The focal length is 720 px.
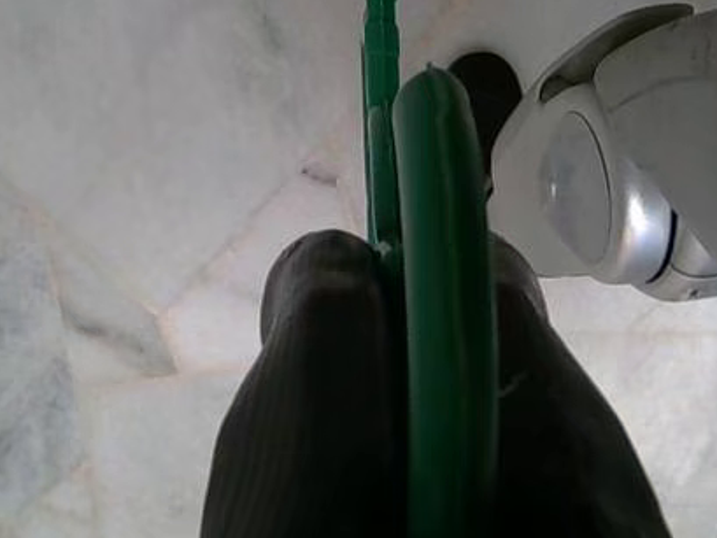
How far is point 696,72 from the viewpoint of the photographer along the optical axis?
19.8 cm

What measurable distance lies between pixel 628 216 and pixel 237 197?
16.44 inches

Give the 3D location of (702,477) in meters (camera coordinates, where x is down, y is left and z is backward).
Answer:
(0.192, -0.318, -0.675)

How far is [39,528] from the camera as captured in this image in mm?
719

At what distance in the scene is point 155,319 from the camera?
25.74 inches

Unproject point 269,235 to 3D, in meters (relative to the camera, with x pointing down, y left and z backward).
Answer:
(-0.030, 0.079, -0.623)

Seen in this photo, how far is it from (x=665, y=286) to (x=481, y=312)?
240mm

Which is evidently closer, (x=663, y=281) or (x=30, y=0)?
(x=663, y=281)

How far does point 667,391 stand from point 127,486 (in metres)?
0.516

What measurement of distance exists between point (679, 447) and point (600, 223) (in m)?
0.482

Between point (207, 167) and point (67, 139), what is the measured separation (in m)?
0.129

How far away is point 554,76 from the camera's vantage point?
0.300 meters

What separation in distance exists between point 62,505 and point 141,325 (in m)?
0.212

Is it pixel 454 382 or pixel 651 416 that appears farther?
pixel 651 416

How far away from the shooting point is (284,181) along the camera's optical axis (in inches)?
23.95

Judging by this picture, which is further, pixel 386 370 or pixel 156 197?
pixel 156 197

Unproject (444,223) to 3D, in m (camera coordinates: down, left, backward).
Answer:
(-0.004, -0.007, -0.062)

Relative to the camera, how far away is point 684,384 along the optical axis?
65.3 centimetres

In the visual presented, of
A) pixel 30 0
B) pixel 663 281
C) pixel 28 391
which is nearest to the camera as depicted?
pixel 663 281

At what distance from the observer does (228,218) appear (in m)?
0.622

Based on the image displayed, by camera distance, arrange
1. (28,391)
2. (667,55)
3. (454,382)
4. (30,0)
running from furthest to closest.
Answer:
(28,391), (30,0), (667,55), (454,382)

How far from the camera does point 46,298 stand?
657 millimetres

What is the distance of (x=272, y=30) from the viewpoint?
0.575m
